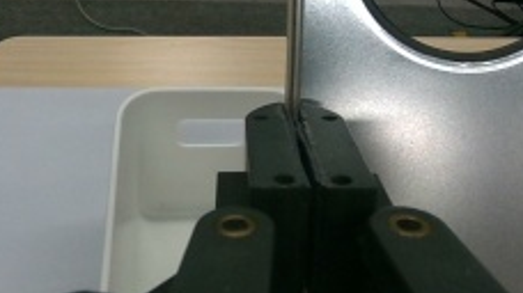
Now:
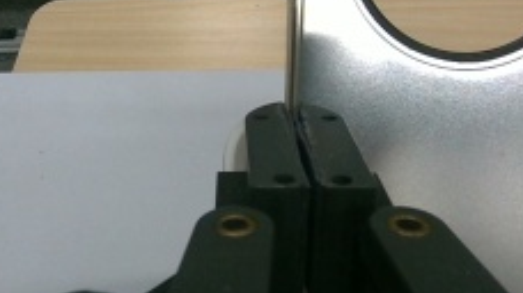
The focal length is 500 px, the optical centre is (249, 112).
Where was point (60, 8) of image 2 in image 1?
[18, 43]
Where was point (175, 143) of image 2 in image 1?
[101, 136]
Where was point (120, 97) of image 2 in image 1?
[61, 105]
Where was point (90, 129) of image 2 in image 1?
[37, 127]
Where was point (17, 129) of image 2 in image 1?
out of view
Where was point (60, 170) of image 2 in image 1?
[13, 155]
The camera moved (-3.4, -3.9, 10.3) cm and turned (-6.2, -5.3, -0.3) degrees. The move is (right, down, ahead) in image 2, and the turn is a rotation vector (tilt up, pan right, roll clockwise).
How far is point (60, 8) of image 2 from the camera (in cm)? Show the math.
Same point in image 1: (18, 43)
Lens distortion: small
With the camera's turn undone = (18, 43) rotated by (6.2, 5.3, 0.3) degrees = (68, -11)
Shift in y = -11 − 8 = -19 px
Pixels from centre = -11 − 112 = -123 px
Depth = (focal length × move down − pixels from centre × move ahead) / shift = (500 × (-3.9) − (-123) × 10.3) / (-19) = (-1950 − (-1266.9)) / (-19) = -683.1 / (-19) = 36.0 cm
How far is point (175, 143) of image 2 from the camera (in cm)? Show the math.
Same point in image 1: (101, 136)
Lens distortion: small
With the camera's turn undone = (101, 136) rotated by (6.2, 5.3, 0.3) degrees = (150, 81)
Shift in y = 81 − 143 = -62 px
Pixels from centre = 81 − 112 = -31 px
Depth = (focal length × move down − pixels from centre × move ahead) / shift = (500 × (-3.9) − (-31) × 10.3) / (-62) = (-1950 − (-319.3)) / (-62) = -1630.7 / (-62) = 26.3 cm
